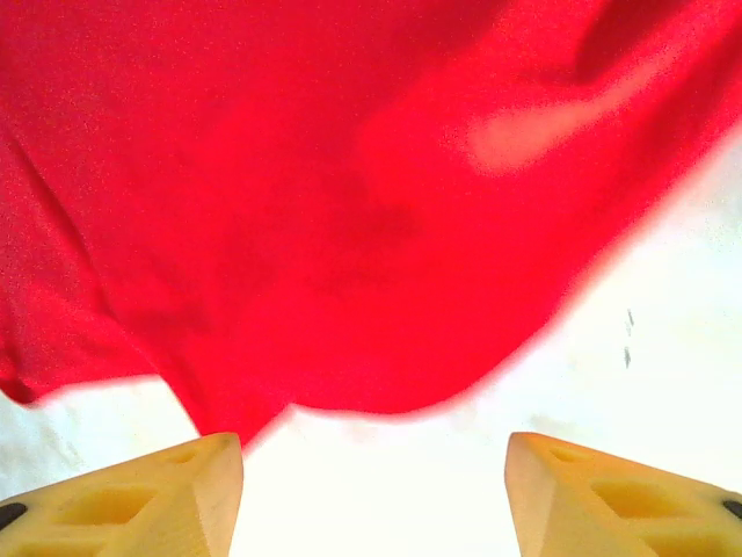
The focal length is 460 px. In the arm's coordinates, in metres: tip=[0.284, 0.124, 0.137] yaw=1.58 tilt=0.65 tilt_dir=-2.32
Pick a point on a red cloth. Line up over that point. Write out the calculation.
Red cloth: pixel (322, 203)
Spot straight below the gripper: (504, 358)
Error right in the picture ≈ -0.086 m
Error up in the picture ≈ 0.072 m
Picture right, in the arm's axes = (cos(yaw), sin(yaw)) = (cos(1.58), sin(1.58)) = (-0.009, 1.000)
Picture up, in the arm's axes = (-sin(yaw), cos(yaw)) = (-1.000, -0.009)
Move = error right · picture right + error up · picture up = -0.086 · (-0.009, 1.000) + 0.072 · (-1.000, -0.009) = (-0.071, -0.087) m
Goal = tip + move = (0.284, 0.124) + (-0.071, -0.087) = (0.213, 0.037) m
Distance to move = √((-0.071)² + (-0.087)²) = 0.112 m
Lined up already (within 0.02 m)? 0.112 ≥ 0.02, so no
